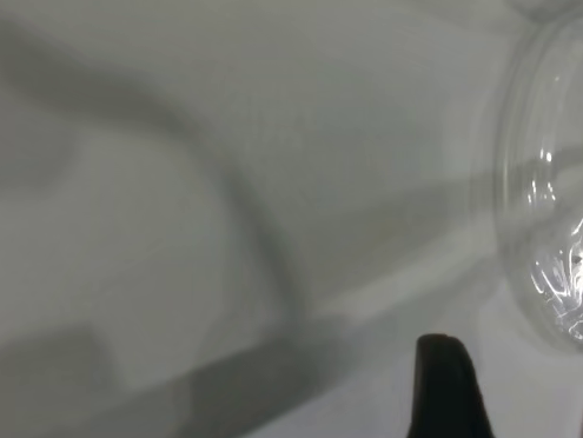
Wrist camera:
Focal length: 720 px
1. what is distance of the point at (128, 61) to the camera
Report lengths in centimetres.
Approximately 11.2 centimetres.
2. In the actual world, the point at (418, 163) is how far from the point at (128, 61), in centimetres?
Somewhere around 6.6 centimetres.
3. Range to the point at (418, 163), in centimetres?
Close to 15.2 centimetres.
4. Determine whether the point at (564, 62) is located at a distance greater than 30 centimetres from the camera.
No
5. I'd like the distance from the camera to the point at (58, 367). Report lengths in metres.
I'd say 0.107 metres.
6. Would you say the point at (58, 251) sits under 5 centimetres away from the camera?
No
